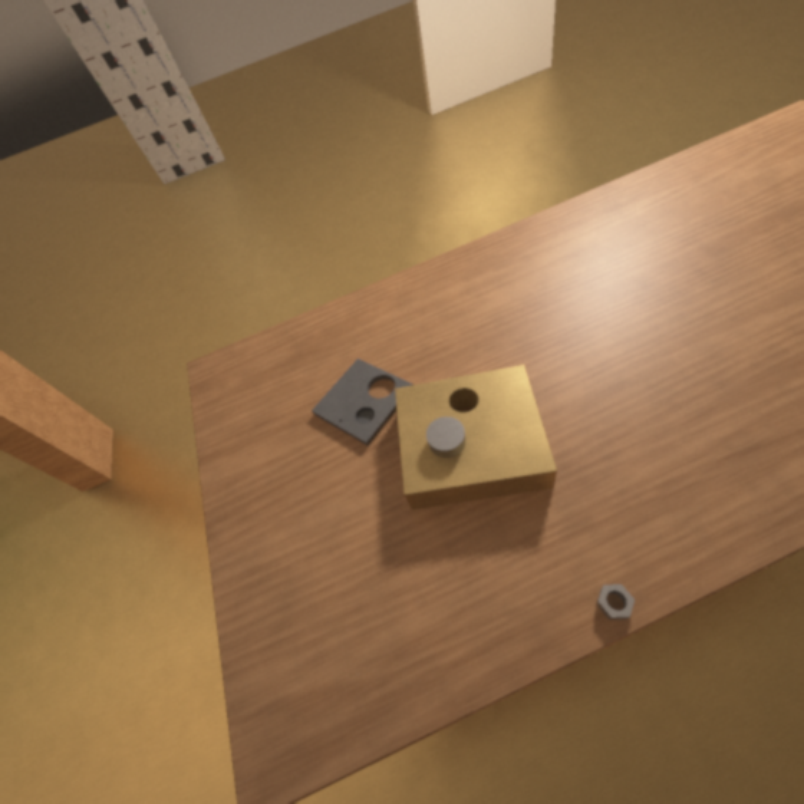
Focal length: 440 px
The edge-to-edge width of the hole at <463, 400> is 42 mm.
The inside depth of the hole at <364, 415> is 10 mm.
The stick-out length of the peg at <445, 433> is 21 mm.
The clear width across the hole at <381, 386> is 47 mm.
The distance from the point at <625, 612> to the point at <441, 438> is 273 mm.
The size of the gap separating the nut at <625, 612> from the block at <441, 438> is 127 mm.
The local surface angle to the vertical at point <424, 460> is 90°.
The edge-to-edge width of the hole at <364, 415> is 32 mm.
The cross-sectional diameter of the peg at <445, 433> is 50 mm.
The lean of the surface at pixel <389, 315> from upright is 90°.
